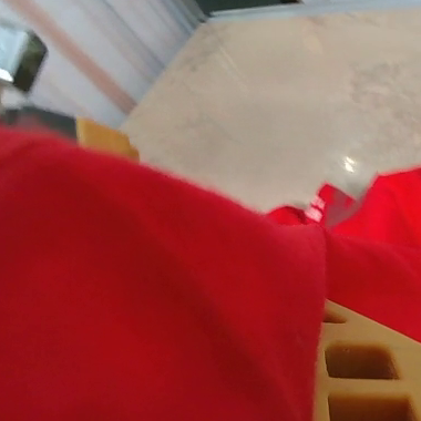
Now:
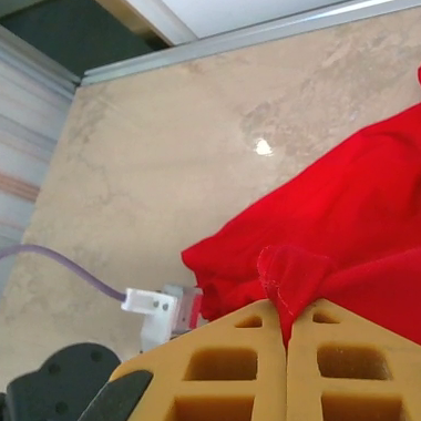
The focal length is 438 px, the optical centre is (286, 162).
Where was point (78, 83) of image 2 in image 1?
[202, 20]
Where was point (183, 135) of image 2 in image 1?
[288, 80]
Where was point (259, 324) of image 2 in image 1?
on the gripper
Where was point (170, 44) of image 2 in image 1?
[299, 1]
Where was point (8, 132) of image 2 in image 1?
[128, 44]
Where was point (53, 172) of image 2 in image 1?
[155, 91]
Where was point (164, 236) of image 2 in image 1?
[238, 168]
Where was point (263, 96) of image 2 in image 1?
[383, 58]
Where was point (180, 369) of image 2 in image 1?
on the gripper
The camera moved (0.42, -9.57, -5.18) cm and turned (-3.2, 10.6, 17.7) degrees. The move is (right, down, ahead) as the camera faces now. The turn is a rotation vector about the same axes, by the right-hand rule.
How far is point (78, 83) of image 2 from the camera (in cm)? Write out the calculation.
In image 1: (202, 20)
Lens distortion: small
With the camera's turn undone = (202, 20) rotated by (3.2, -10.6, -17.7) degrees = (65, 31)
Disparity in y = 31 - 83 = -52 px
Pixels from centre = 31 - 162 = -131 px
Depth = (focal length × move down - pixels from centre × move ahead) / disparity = (438 × (-9.57) - (-131) × (-5.18)) / (-52) = (-4191.66 - 678.58) / (-52) = -4870.24 / (-52) = 93.7 cm
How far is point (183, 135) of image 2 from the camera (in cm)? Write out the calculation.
In image 1: (288, 80)
Lens distortion: small
With the camera's turn undone = (288, 80) rotated by (3.2, -10.6, -17.7) degrees = (177, 69)
Disparity in y = 69 - 135 = -66 px
Pixels from centre = 69 - 162 = -93 px
Depth = (focal length × move down - pixels from centre × move ahead) / disparity = (438 × (-9.57) - (-93) × (-5.18)) / (-66) = (-4191.66 - 481.74) / (-66) = -4673.4 / (-66) = 70.8 cm
